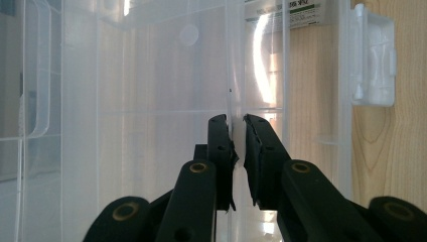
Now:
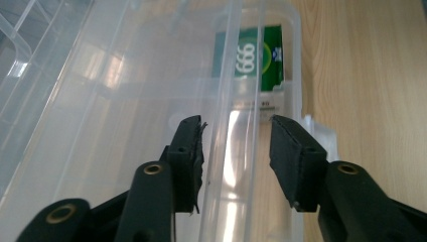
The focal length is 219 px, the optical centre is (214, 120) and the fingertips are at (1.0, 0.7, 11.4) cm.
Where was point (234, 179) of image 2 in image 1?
[270, 94]
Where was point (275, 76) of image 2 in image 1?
out of view
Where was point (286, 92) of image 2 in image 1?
out of view
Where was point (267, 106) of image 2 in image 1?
[303, 5]
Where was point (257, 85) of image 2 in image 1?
out of view
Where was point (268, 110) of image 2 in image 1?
[305, 10]
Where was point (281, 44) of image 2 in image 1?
out of view
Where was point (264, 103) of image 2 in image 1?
[298, 2]
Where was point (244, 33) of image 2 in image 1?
out of view
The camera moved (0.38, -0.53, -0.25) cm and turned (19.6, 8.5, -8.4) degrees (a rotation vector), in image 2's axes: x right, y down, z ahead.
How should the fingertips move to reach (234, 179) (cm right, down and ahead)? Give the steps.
In image 1: (270, 94)
Lens distortion: small
Corrected for the turn = (270, 94) rotated by (-19.6, -8.5, 8.4) degrees = (235, 176)
Shift in y = 176 − 179 = -3 px, too small to triangulate
Depth ≈ 25.9 cm
Right of the camera = (x − centre x) × depth / focal length = (234 − 214) × 25.9 / 219 = 2.4 cm
Down from the camera = (y − centre y) × depth / focal length = (179 − 120) × 25.9 / 219 = 7.0 cm
Offset = (right, down, depth) − fingertips = (2.4, 7.0, 25.9) − (1.0, 0.7, 11.4) = (1.4, 6.3, 14.5) cm
Between the fingers? no
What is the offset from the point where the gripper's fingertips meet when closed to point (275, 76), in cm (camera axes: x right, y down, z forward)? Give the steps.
In image 1: out of view, so can't triangulate
Depth ≈ 21.6 cm
Right of the camera = (x − centre x) × depth / focal length = (275 − 214) × 21.6 / 219 = 6.0 cm
Down from the camera = (y − centre y) × depth / focal length = (76 − 120) × 21.6 / 219 = -4.3 cm
Offset = (right, down, depth) − fingertips = (6.0, -4.3, 21.6) − (1.0, 0.7, 11.4) = (5.0, -5.0, 10.2) cm
Between the fingers? no
